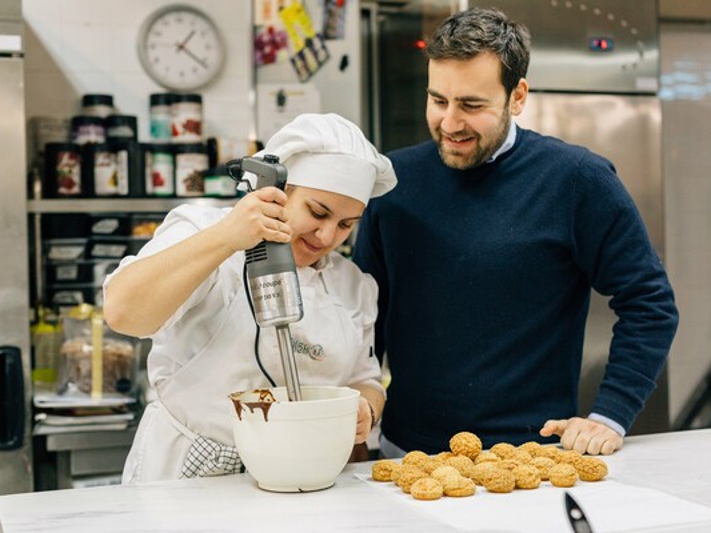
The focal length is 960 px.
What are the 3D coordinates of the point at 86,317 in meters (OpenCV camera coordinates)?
(-0.83, 0.16, 2.93)

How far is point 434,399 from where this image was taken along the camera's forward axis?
1.93 meters

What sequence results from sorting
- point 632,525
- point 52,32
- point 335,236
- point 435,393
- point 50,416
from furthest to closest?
1. point 52,32
2. point 50,416
3. point 435,393
4. point 335,236
5. point 632,525

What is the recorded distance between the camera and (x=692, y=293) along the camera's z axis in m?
3.58

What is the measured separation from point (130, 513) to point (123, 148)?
196cm

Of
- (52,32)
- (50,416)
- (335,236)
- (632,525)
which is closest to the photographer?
(632,525)

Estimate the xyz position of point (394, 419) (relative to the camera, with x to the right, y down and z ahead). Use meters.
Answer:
(0.08, 0.32, 2.01)

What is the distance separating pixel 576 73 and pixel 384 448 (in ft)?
5.53

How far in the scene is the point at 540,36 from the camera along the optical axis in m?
3.14

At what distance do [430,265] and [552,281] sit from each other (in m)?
0.25

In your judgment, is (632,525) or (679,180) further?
(679,180)

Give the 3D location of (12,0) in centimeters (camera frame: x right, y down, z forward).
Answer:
(-97, -75, 269)

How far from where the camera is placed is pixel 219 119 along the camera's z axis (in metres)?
3.51

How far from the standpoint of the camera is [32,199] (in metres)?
3.03

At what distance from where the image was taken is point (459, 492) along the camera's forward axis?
4.51 ft

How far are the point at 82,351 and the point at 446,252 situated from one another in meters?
1.41

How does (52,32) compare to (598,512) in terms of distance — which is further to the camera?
(52,32)

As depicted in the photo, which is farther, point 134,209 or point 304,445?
point 134,209

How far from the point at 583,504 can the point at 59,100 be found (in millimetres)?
2572

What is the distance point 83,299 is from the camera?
325 centimetres

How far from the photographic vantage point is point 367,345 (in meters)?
1.76

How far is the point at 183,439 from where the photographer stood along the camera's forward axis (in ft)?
5.36

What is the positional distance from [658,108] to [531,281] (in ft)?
5.33
